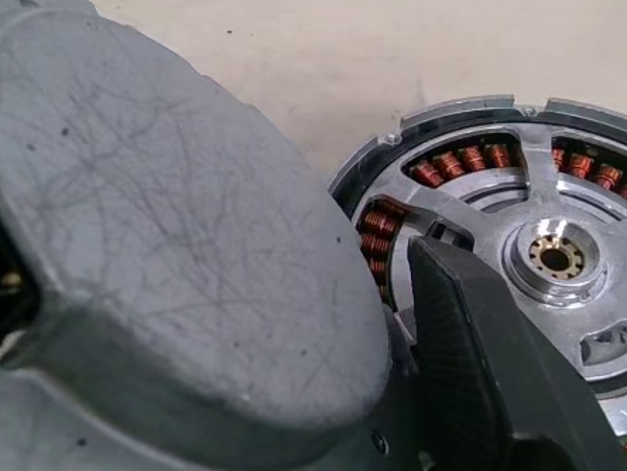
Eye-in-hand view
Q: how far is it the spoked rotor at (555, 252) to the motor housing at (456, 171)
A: around 3.0 centimeters
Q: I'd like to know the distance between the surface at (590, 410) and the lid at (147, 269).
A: around 5.0 centimeters
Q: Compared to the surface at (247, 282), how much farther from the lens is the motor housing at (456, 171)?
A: around 6.6 centimeters
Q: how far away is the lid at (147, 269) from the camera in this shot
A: around 5.3 centimeters
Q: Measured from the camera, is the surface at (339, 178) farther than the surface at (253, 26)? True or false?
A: false
